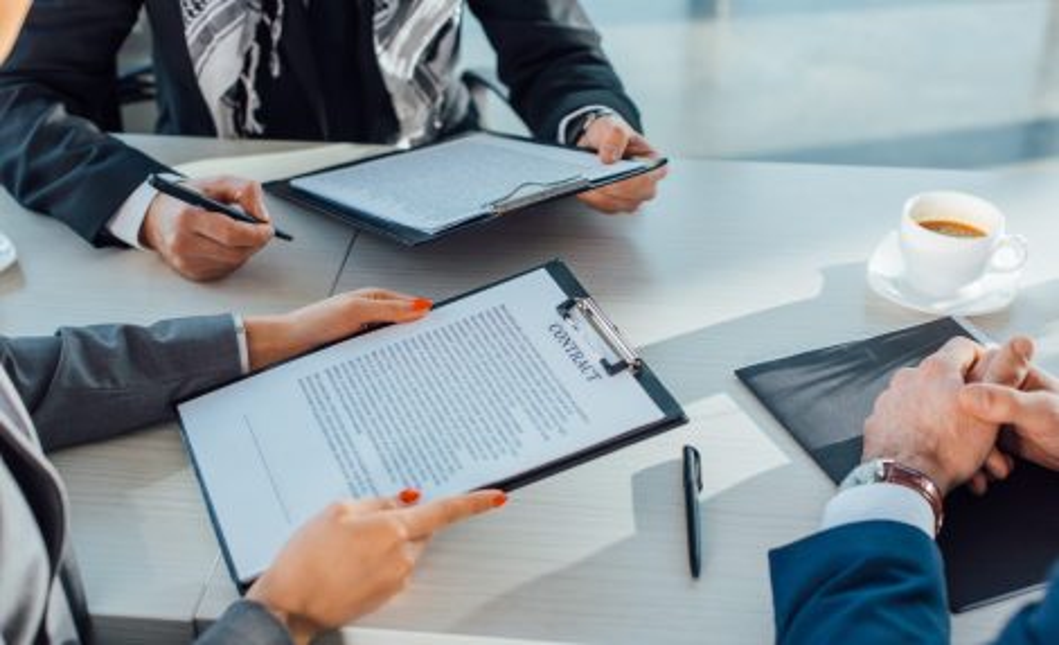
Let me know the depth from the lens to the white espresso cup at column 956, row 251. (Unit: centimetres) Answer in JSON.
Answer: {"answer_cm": 134.0}
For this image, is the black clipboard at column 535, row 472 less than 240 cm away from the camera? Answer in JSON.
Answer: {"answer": true}
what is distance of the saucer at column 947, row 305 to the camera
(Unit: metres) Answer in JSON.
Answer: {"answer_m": 1.356}
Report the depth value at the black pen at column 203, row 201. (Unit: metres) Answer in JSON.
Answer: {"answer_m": 1.404}
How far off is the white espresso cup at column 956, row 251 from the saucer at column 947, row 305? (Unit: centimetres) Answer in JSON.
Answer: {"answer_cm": 4.3}
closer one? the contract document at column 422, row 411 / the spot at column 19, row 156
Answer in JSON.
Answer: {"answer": "contract document at column 422, row 411"}
